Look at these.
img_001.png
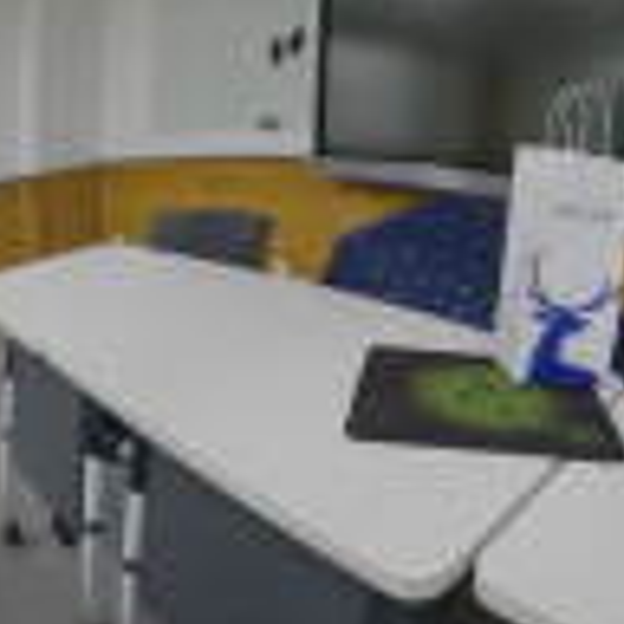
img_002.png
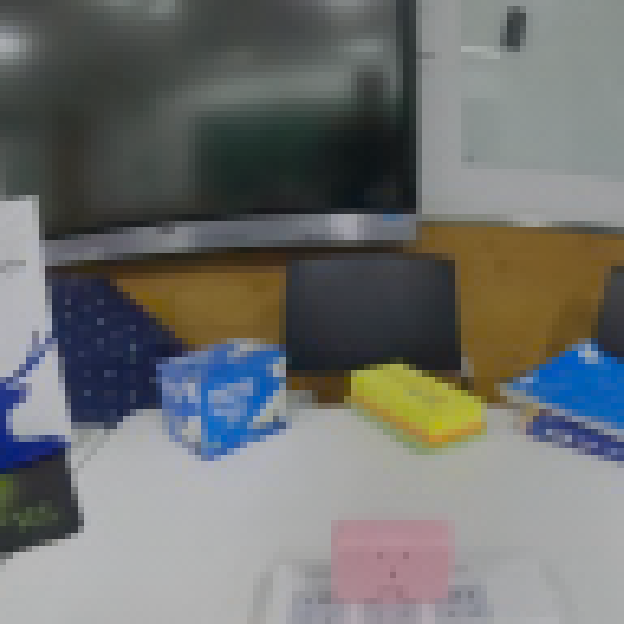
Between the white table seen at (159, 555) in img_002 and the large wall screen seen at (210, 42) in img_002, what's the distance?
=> 1.39 meters.
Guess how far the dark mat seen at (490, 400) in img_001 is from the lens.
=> 0.62 meters.
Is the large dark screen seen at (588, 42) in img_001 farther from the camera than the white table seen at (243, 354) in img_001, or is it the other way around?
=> The large dark screen.
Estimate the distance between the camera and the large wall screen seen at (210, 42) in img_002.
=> 1.42 meters.
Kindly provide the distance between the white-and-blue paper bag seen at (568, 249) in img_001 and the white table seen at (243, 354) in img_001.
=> 0.44 meters.
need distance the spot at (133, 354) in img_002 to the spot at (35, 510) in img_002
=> 0.87 meters.
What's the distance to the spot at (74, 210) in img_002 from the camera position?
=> 1.57 meters.
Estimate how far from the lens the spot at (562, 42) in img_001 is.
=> 1.46 meters.
